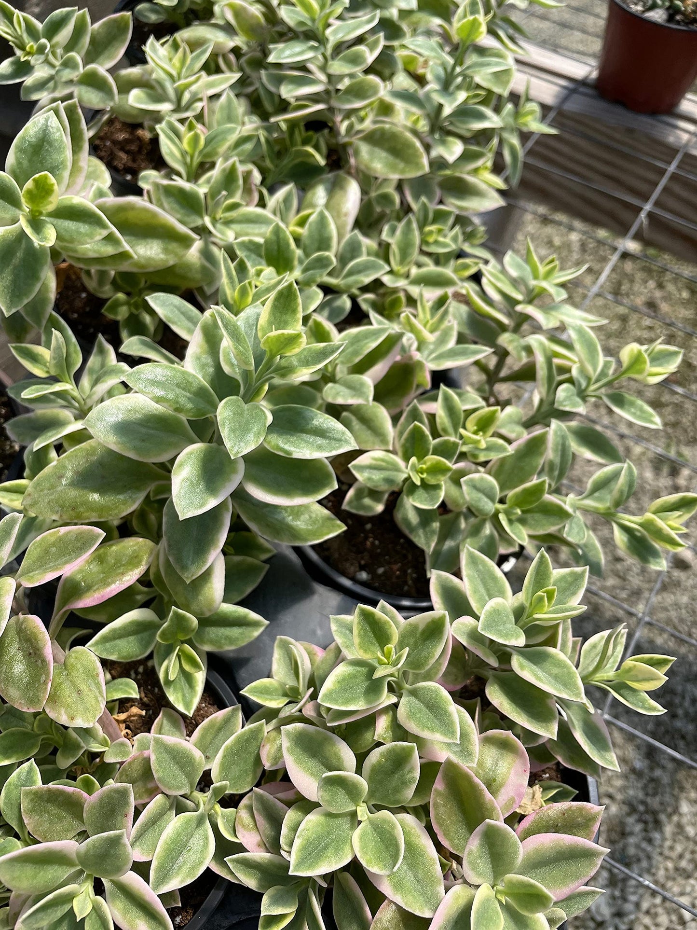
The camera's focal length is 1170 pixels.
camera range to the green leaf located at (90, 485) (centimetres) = 45
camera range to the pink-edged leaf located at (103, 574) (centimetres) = 46
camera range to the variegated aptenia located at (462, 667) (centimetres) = 47
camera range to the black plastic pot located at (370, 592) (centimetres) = 53
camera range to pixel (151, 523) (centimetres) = 50
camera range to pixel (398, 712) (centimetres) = 43
